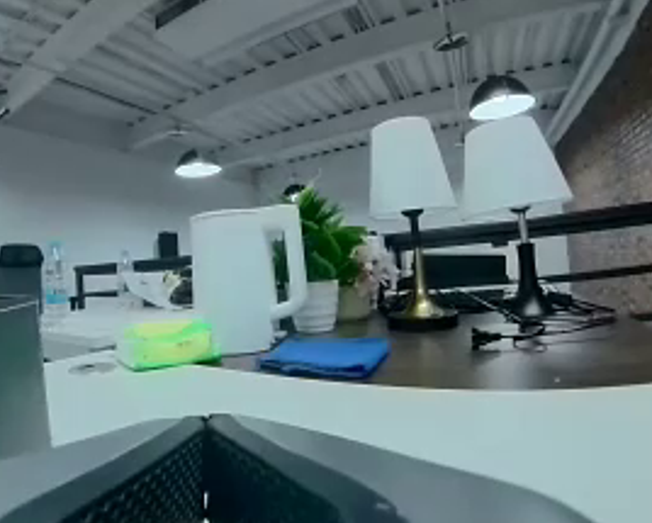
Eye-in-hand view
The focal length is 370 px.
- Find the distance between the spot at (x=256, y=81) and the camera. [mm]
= 3457
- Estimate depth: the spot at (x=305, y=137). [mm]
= 4638
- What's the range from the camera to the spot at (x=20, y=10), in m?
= 1.690
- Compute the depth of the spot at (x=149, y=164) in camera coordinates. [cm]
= 425.9
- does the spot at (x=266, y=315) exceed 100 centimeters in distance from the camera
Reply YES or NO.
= NO.
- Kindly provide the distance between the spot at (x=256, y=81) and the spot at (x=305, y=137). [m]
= 1.272
